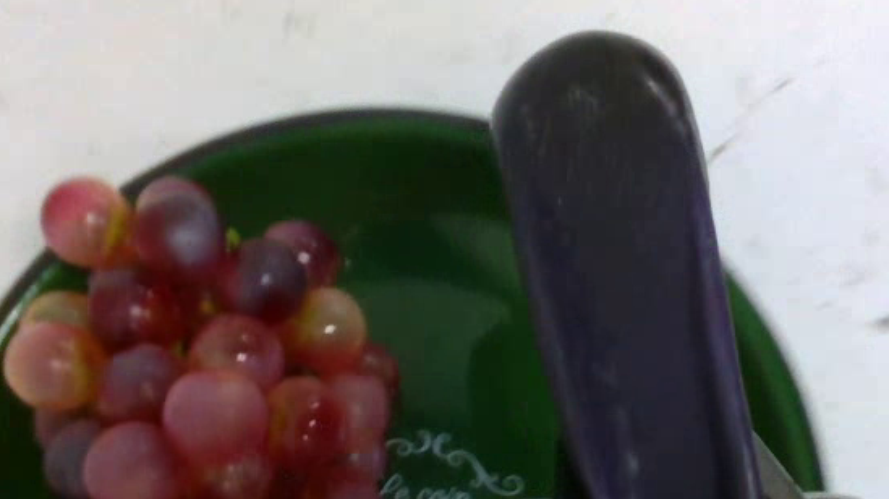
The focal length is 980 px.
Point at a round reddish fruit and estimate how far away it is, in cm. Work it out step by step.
Location: (54, 360)
Edges: (4, 355), (96, 376)
Size in pixels = √((96 - 4)² + (376 - 355)²) = 94 px
Physical size ≈ 2.0 cm
Distance from the camera = focal length · physical size / size in pixels = 980 · 2.0 / 94 = 20.9 cm
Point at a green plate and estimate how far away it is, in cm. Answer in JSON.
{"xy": [402, 182], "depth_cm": 25.8}
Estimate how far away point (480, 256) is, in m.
0.27
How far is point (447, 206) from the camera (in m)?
0.26
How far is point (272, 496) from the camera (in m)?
0.22
